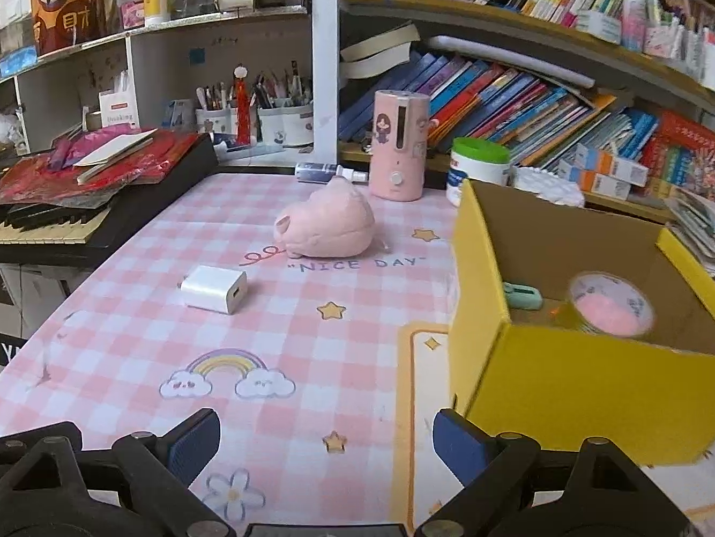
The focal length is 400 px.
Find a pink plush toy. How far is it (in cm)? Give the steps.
Position in the image: (326, 223)
Opposite edges: (287, 253), (368, 200)
Apparent size = sqrt((368 - 287)**2 + (253 - 200)**2) = 97 px
Real size ~ 10.3 cm
Depth = focal length * real size / apparent size = 400 * 10.3 / 97 = 42.5 cm
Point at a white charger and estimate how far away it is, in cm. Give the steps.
Position in the image: (216, 289)
Opposite edges: (181, 283), (245, 294)
Apparent size = sqrt((245 - 181)**2 + (294 - 283)**2) = 65 px
Real size ~ 6.3 cm
Depth = focal length * real size / apparent size = 400 * 6.3 / 65 = 38.8 cm
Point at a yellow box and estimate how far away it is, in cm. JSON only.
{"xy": [607, 392], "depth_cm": 18.6}
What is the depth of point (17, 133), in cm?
77.8
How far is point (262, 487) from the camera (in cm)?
23.2
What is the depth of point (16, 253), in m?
0.502
